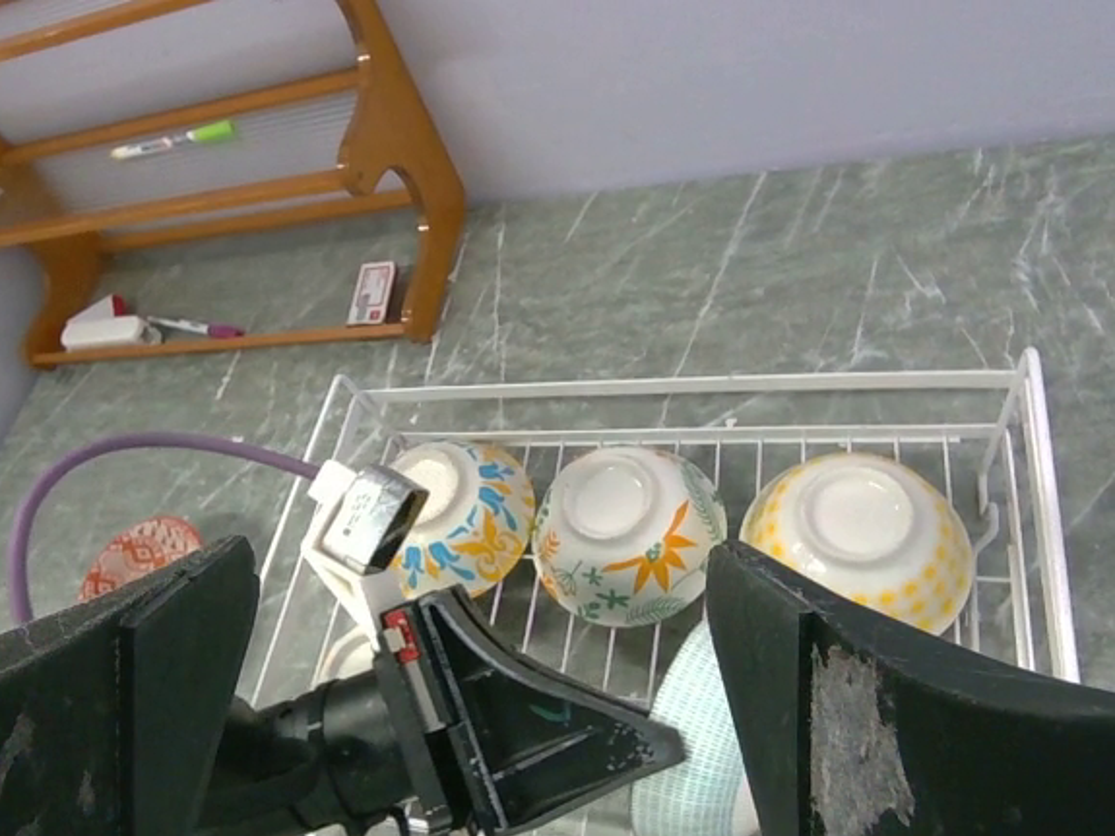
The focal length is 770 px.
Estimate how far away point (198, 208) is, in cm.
63.1
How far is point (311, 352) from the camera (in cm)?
72.9
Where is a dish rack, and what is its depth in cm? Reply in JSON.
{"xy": [970, 431], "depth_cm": 47.6}
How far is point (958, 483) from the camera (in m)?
0.472
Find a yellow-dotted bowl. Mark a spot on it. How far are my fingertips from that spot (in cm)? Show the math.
Where the fingertips would meet: pixel (493, 546), depth ≈ 14.9 cm
Yellow-dotted bowl: pixel (854, 522), depth ≈ 38.6 cm
Forward = object depth − fingertip depth = 38.6 − 14.9 = 23.7 cm
Right of the fingertips ≈ 17.8 cm
Down from the fingertips ≈ 1.5 cm
Total distance = √(forward² + right² + down²) = √(23.7² + 17.8² + 1.5²) = 29.7 cm
